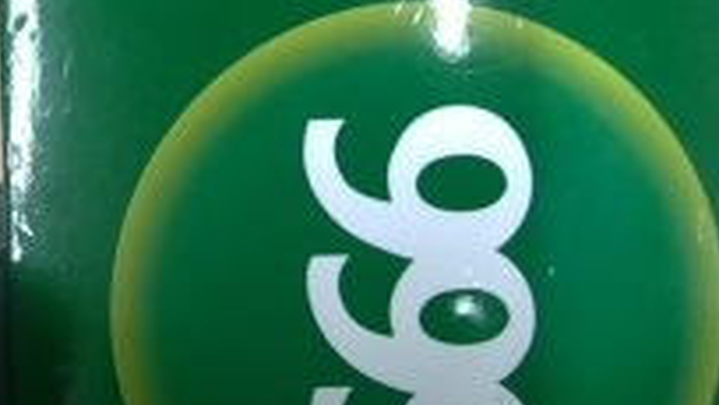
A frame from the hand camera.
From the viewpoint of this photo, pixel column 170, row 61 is 2.9 in away.
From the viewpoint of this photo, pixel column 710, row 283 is 2.9 in away.
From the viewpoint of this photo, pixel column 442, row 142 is 2.9 in away.
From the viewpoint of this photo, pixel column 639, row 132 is 2.9 in away.
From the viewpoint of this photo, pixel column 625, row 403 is 2.9 in away.
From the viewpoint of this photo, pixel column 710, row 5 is 2.8 in away.
